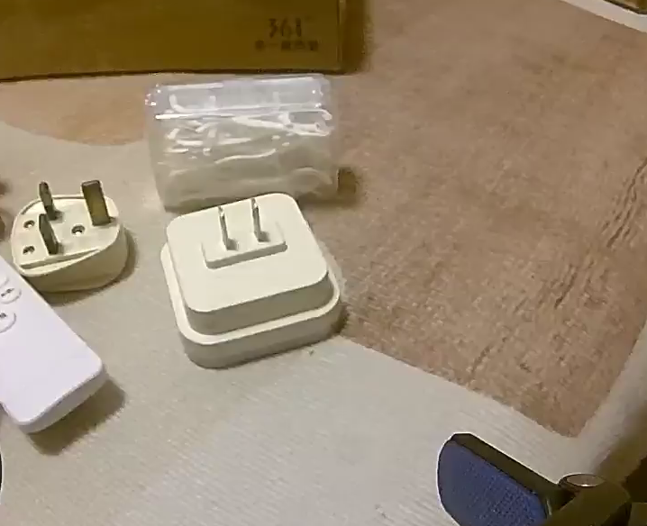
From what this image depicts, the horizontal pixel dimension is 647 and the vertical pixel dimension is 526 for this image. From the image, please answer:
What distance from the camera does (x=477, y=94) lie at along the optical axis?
381mm

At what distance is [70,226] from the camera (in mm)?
282

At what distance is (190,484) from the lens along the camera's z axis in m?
0.219

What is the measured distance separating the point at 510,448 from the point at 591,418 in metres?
0.039

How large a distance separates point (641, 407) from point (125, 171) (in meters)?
0.272

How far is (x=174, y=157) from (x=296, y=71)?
135 millimetres

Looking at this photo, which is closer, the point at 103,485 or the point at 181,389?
the point at 103,485

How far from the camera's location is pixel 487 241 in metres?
0.298

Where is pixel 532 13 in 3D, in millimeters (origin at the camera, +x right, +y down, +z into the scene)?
(157, -180, 455)

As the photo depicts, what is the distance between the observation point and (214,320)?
24.2 cm

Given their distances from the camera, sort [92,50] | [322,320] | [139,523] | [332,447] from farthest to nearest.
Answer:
[92,50], [322,320], [332,447], [139,523]

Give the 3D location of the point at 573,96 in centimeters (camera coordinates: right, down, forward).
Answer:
(15.3, -9.9, 37.9)

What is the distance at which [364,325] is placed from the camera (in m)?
0.267

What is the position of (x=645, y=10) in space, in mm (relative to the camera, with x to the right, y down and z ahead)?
(261, -197, 464)

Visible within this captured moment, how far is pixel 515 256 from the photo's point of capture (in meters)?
0.291

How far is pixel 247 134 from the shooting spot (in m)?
0.294

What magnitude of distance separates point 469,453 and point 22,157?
314mm

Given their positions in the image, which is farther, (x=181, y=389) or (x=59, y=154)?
(x=59, y=154)

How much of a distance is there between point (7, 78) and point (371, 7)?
0.258 m

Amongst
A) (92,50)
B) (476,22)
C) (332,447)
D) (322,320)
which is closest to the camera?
(332,447)

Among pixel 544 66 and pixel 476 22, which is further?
pixel 476 22

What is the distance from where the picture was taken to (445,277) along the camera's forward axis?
0.932 feet

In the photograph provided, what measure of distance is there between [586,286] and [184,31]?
0.862 ft
